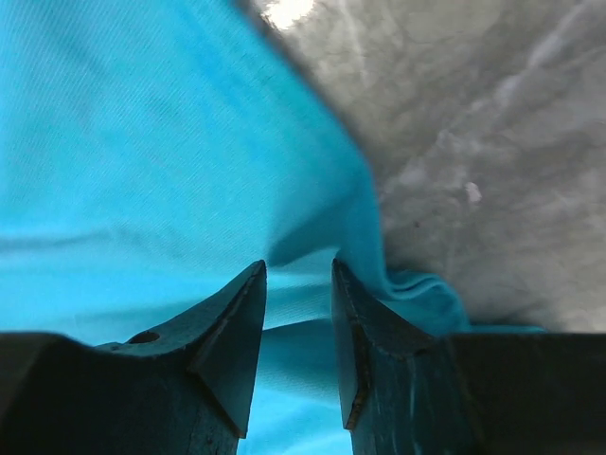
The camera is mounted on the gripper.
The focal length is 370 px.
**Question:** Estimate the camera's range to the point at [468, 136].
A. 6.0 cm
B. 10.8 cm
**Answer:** B

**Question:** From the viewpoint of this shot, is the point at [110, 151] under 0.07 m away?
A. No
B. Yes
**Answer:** A

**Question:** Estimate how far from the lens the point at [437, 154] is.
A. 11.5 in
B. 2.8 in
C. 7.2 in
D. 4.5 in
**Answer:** D

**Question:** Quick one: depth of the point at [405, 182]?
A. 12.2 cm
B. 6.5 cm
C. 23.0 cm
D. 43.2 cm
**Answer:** A

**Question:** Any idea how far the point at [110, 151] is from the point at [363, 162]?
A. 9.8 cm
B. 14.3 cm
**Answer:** A

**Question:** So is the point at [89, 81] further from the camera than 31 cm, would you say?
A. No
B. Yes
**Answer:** A

